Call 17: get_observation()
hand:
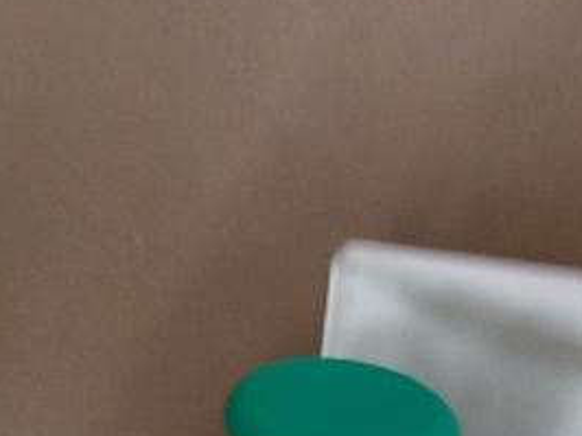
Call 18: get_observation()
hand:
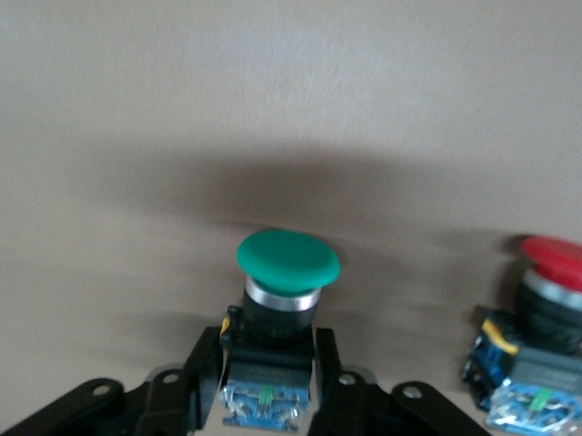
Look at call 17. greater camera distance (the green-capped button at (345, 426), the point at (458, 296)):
The point at (458, 296)
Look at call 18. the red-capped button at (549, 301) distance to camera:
14.0 cm
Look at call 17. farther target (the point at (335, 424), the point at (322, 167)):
The point at (322, 167)
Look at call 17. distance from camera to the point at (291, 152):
28.2 cm
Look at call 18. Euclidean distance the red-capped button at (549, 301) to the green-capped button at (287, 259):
10.2 cm
